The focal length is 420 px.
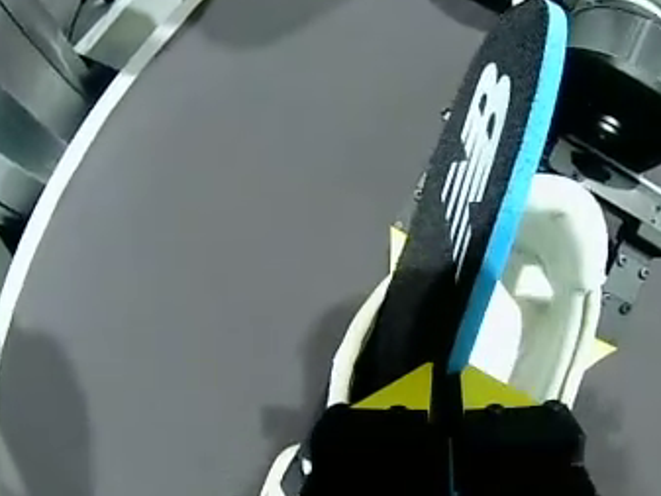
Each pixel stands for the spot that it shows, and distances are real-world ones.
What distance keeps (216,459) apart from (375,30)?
1.060 feet

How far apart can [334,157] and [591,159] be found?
159mm

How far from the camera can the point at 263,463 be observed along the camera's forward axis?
0.737ft

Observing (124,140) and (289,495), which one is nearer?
(289,495)

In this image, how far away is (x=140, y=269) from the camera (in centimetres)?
27.7

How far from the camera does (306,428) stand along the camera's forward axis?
0.739 feet

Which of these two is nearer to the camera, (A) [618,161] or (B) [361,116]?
(A) [618,161]

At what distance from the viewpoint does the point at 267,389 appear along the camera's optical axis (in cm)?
23.6

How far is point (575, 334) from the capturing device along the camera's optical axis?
0.417 ft

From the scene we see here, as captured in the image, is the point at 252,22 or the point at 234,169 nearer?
the point at 234,169

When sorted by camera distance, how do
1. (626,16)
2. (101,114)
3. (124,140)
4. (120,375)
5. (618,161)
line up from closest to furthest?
(626,16), (618,161), (120,375), (124,140), (101,114)

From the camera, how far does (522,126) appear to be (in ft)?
0.301

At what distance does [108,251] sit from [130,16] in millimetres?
711

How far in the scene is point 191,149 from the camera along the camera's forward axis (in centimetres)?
29.5

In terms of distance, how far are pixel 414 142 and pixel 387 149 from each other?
0.019m

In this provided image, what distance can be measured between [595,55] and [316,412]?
21.9cm

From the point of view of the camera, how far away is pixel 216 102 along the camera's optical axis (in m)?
0.302

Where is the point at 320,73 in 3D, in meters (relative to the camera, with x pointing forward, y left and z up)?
(0.289, 0.012, 0.127)

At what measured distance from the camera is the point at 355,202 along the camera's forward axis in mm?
254

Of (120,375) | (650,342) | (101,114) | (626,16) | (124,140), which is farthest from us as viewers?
(101,114)

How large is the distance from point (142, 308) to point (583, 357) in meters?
0.264

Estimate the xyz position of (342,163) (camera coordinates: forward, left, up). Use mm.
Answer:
(264, -7, 54)

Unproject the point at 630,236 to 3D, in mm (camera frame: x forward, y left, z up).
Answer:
(157, -138, 3)
